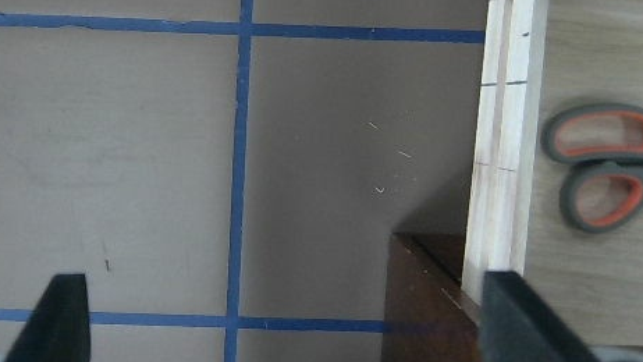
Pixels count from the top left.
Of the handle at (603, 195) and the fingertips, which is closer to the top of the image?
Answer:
The handle at (603, 195).
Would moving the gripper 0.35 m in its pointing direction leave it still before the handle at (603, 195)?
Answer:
No.
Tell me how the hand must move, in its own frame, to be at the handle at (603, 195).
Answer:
0.220 m to the right; 0.027 m down; 0.238 m forward.
